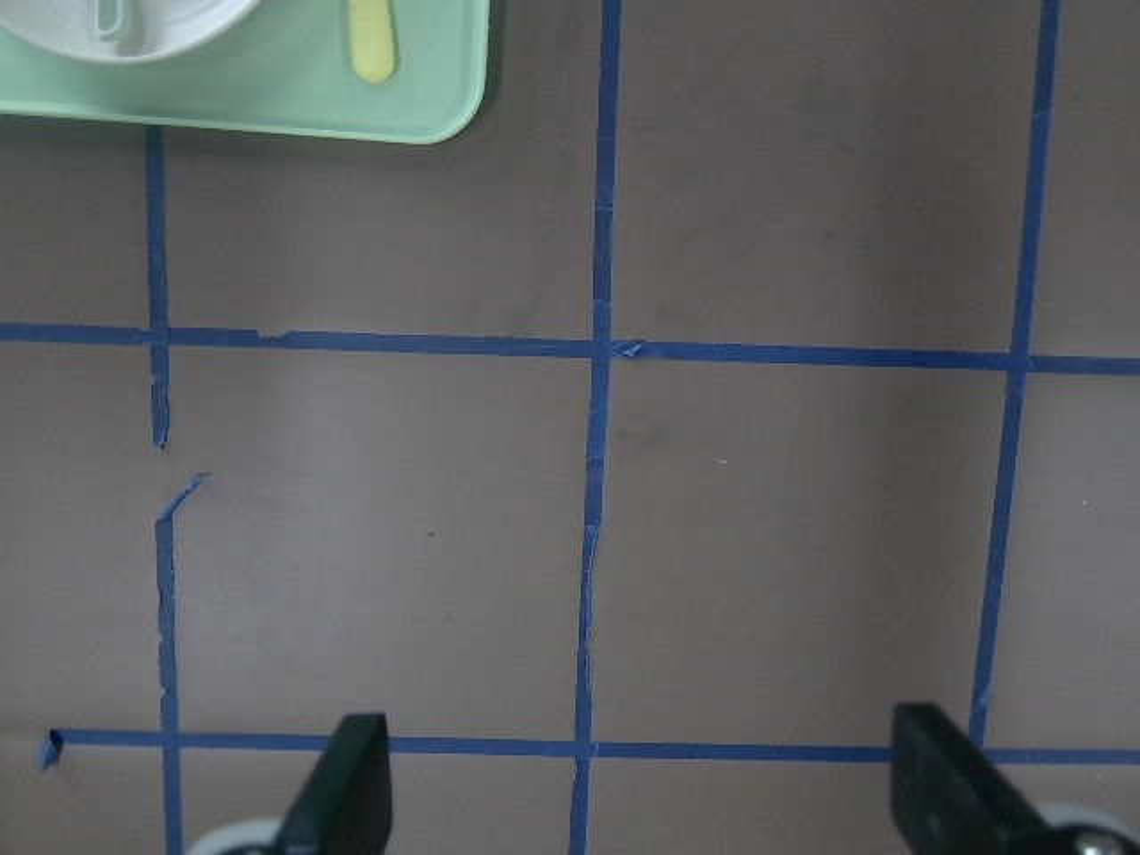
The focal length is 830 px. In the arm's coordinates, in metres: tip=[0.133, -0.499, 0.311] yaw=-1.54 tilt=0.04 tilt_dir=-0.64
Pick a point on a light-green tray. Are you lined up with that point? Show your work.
Light-green tray: pixel (275, 75)
Spot straight below the gripper: (584, 492)
Gap right in the image ≈ -0.162 m
Gap up in the image ≈ 0.230 m
Image right, in the arm's axes = (cos(yaw), sin(yaw)) = (cos(-1.54), sin(-1.54)) = (0.031, -1.000)
Image up, in the arm's axes = (-sin(yaw), cos(yaw)) = (1.000, 0.031)
Move = gap right * image right + gap up * image up = -0.162 * (0.031, -1.000) + 0.230 * (1.000, 0.031) = (0.225, 0.169) m
Goal = tip + move = (0.133, -0.499) + (0.225, 0.169) = (0.358, -0.330) m
Distance to move = sqrt(0.225^2 + 0.169^2) = 0.281 m
Lined up (within 0.02 m)? 0.281 >= 0.02, so no
